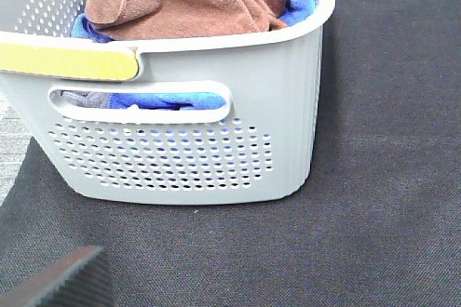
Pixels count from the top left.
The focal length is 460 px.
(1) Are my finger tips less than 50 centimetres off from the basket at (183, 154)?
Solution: yes
